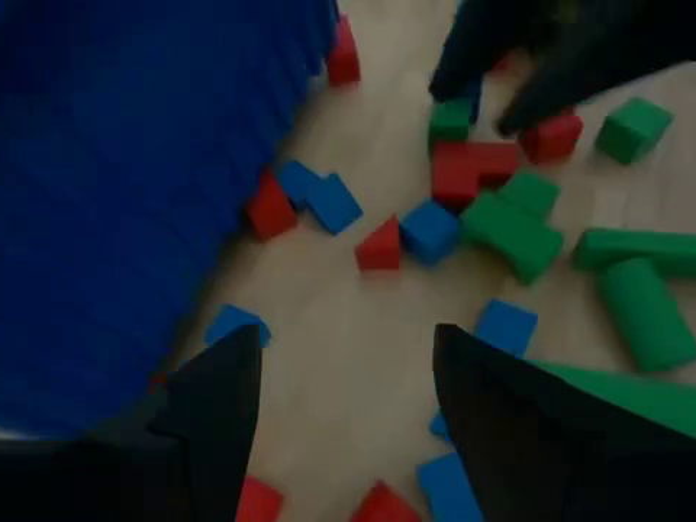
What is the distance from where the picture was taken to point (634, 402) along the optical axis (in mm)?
261

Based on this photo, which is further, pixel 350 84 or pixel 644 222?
pixel 350 84

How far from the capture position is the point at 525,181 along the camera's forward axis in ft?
1.078

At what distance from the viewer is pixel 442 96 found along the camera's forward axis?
0.214m

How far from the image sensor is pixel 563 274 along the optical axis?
0.319 m

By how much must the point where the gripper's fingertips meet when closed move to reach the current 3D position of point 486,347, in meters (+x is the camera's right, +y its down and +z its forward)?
(0.027, -0.003, -0.013)

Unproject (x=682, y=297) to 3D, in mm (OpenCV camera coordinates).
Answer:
(203, 23, 302)

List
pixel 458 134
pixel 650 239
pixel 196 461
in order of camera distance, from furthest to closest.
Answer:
1. pixel 458 134
2. pixel 650 239
3. pixel 196 461

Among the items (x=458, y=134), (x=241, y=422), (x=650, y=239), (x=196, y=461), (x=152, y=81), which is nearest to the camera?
(x=196, y=461)

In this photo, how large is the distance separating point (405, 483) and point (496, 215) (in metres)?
0.175

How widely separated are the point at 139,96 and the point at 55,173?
0.181 ft

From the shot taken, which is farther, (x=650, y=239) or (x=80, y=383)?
(x=650, y=239)

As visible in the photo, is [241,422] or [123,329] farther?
[123,329]

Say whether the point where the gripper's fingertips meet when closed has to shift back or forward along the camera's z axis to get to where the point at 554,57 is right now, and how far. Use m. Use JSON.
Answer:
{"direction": "forward", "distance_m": 0.065}

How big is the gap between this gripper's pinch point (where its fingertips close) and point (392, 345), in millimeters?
205

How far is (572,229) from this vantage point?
1.098 ft

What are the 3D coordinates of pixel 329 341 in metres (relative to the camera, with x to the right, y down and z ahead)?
(-0.013, 0.054, 0.318)

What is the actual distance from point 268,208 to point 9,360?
19.9 cm

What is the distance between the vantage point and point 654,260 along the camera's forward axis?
291mm

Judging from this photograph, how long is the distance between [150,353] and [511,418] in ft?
0.807

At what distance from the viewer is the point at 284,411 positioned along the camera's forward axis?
298 mm

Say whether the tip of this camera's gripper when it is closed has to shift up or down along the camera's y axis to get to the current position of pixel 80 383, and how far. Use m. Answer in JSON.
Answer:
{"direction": "down", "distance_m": 0.042}

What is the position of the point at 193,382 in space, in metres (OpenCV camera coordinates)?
(-0.025, 0.019, 0.073)

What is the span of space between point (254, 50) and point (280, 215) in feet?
0.381

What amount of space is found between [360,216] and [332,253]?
0.121ft

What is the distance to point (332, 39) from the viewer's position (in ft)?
1.320

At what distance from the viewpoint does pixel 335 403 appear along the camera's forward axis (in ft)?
0.972
